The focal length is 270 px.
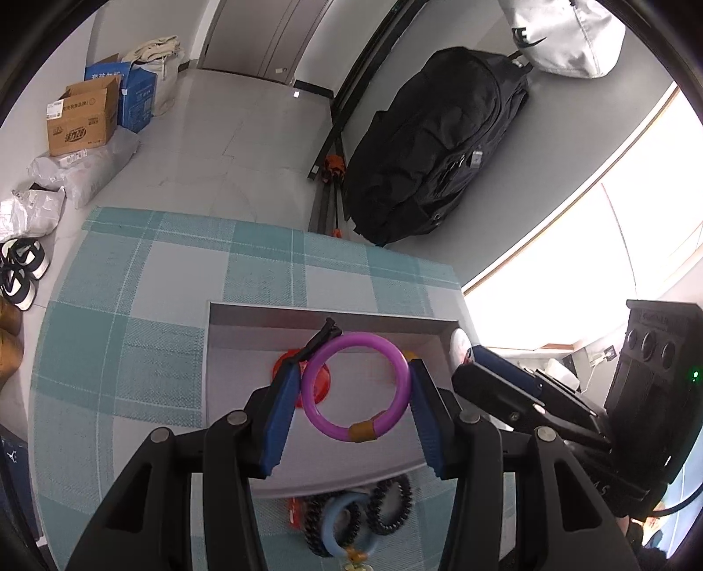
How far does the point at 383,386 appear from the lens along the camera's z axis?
0.213m

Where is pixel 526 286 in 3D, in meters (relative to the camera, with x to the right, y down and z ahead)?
(0.362, -0.028, 0.476)

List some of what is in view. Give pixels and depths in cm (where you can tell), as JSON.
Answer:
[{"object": "bright window", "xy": [592, 272]}, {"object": "black backpack", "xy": [435, 154], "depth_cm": 37.0}, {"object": "teal-and-white checked tablecloth", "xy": [132, 342], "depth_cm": 13.9}, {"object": "purple ring", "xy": [356, 388]}]

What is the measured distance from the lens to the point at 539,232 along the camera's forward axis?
33.3 centimetres

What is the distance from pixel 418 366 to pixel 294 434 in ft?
0.347

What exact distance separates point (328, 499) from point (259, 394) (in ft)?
0.313

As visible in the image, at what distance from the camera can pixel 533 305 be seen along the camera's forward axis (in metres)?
0.568

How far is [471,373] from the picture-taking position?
121 millimetres

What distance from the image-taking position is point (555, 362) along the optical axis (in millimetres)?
1085

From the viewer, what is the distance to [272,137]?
3.693ft

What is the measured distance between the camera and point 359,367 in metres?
0.212

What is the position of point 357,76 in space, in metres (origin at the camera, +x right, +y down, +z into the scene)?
(0.045, -1.551, 1.405)

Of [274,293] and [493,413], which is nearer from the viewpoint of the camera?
[493,413]

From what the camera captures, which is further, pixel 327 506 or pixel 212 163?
pixel 212 163

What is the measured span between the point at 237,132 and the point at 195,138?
221 mm

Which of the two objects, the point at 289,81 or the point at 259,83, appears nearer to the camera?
the point at 259,83

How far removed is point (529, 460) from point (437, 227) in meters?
0.528

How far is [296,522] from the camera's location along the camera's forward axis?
120 millimetres
